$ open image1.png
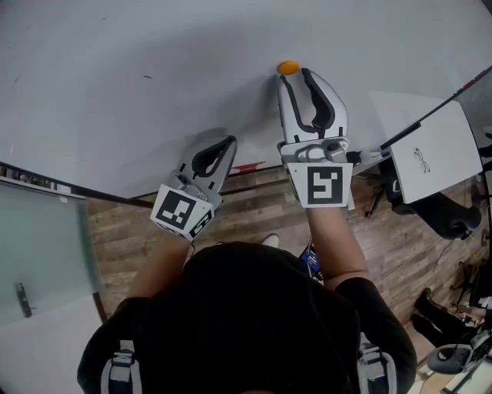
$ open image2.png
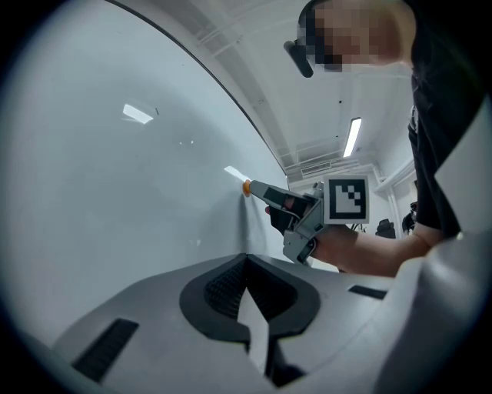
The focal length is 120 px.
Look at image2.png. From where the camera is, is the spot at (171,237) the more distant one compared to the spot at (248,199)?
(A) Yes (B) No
B
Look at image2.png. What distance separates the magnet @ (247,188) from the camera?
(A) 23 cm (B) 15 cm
A
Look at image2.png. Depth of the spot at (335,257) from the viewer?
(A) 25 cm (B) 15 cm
B
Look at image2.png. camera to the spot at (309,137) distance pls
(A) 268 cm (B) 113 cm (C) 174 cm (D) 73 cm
A
